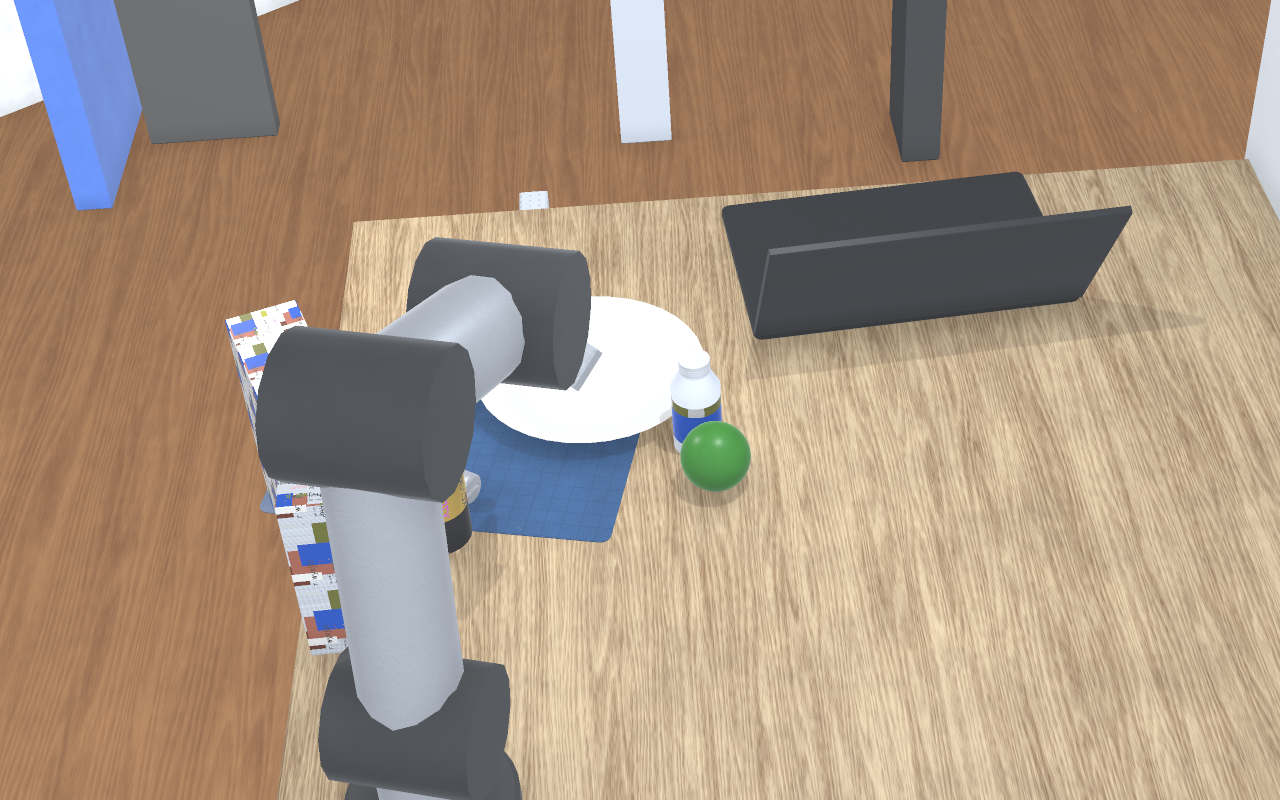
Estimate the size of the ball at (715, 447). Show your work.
Physical span: about 6.5 cm
Edges: (715, 421), (715, 491)
Apparent span = 491 - 421 = 70 px
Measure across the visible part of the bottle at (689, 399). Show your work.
Physical span: about 4.6 cm
Edges: (671, 401), (720, 398)
Apparent span = sqrt((720 - 671)^2 + (401 - 398)^2) = 49 px
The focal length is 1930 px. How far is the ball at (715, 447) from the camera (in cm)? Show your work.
Depth = focal length * physical span / apparent span = 1930 * 6.5 / 70 = 179.2 cm
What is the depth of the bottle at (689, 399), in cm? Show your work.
Depth = focal length * physical span / apparent span = 1930 * 4.6 / 49 = 181.2 cm
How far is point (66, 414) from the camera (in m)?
3.323
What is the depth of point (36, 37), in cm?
354.8
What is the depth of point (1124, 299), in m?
2.015
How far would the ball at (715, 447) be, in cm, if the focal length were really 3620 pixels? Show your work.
Depth = focal length * physical span / apparent span = 3620 * 6.5 / 70 = 336.1 cm
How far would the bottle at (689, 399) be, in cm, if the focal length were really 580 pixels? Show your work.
Depth = focal length * physical span / apparent span = 580 * 4.6 / 49 = 54.4 cm
